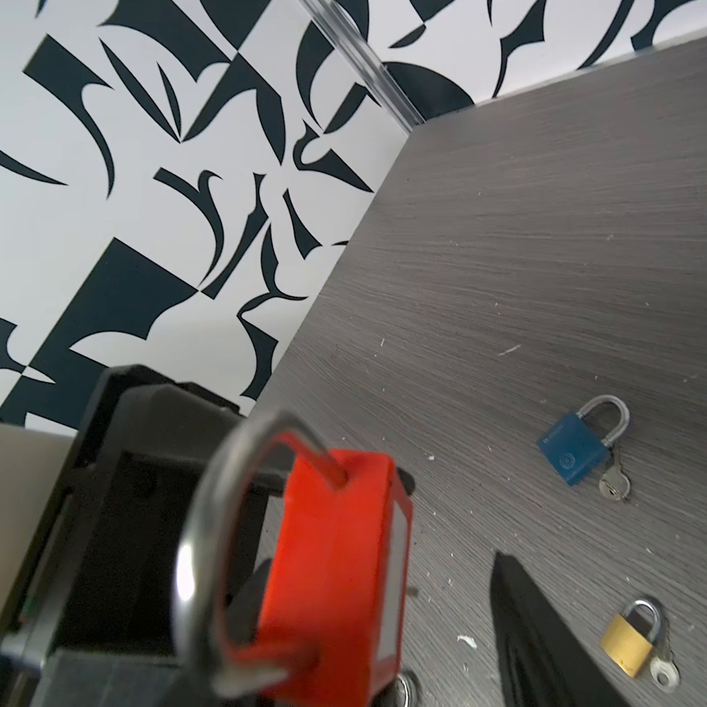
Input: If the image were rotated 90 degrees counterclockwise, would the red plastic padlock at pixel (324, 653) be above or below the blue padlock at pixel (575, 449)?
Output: below
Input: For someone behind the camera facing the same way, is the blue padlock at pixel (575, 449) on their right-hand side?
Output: yes
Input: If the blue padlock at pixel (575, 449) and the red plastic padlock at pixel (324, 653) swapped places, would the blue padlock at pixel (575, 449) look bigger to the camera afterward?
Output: yes
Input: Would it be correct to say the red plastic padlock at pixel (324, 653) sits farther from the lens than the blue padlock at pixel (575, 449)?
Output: no
